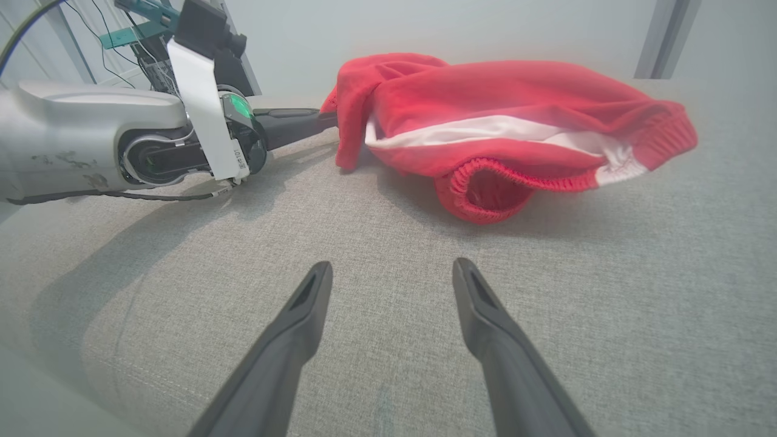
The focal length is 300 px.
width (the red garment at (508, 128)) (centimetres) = 8.5
